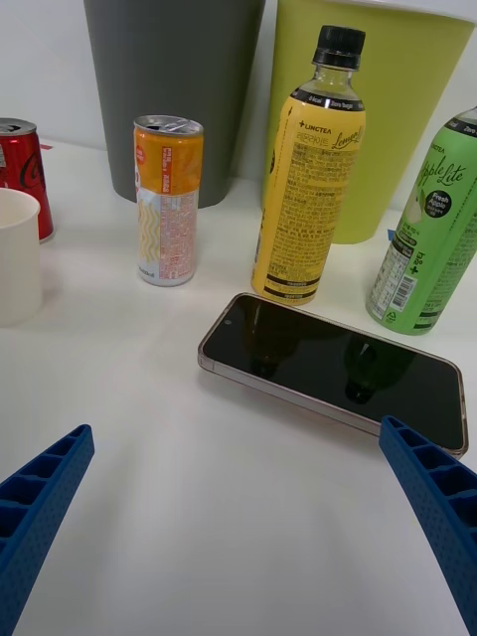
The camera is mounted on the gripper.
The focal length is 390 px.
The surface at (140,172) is 10.0 cm above the table.
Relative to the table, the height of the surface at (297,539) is 0.0 cm.
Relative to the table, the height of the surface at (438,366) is 3.9 cm.
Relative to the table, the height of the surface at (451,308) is 0.0 cm.
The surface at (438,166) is 14.0 cm above the table.
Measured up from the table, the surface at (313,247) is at 6.3 cm.
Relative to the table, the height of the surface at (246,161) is 3.1 cm.
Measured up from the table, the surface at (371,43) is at 20.0 cm.
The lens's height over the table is 20.4 cm.
